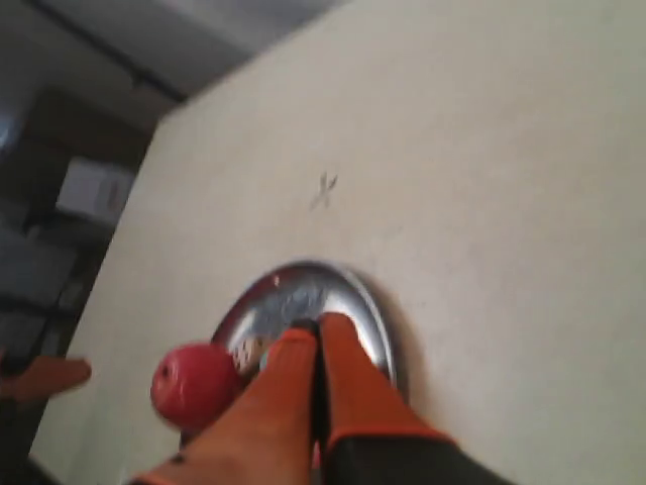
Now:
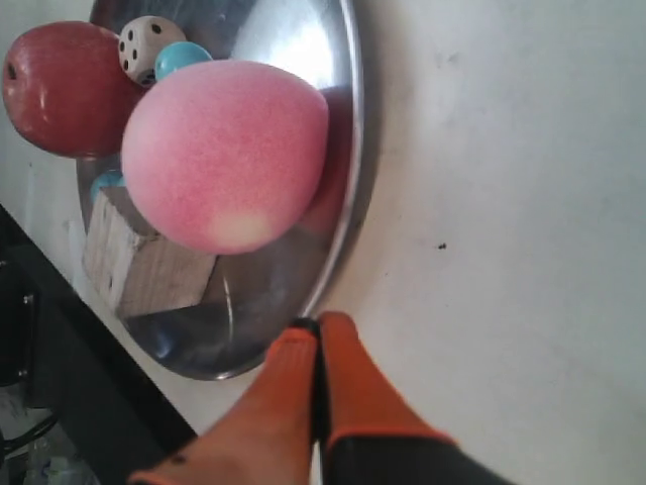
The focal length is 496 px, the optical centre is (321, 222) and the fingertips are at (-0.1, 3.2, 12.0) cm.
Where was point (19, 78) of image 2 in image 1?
[170, 376]
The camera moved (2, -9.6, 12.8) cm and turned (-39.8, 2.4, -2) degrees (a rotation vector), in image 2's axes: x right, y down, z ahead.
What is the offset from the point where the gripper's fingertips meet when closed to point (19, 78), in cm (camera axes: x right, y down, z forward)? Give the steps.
In image 1: (170, 376)
Lens distortion: small
Without the rotation = (170, 376) rotated by (39.8, -2.4, 2) degrees = (141, 9)
Disparity in x = 141 - 19 = 122 px
Pixels from centre = 141 - 321 = -180 px
Depth = (focal length · move right - pixels from centre · move ahead) / disparity = (496 · 2 - (-180) · 12.8) / 122 = (992 - (-2304)) / 122 = 3296 / 122 = 27.0 cm
Right of the camera ≈ -16.2 cm
Down from the camera ≈ -7.8 cm
From the fingertips = (right, down, depth) - fingertips = (-16.2, -7.8, 27.0) - (-0.1, 3.2, 12.0) = (-16.1, -11.0, 15.0) cm
Is that point where the fingertips would close? no
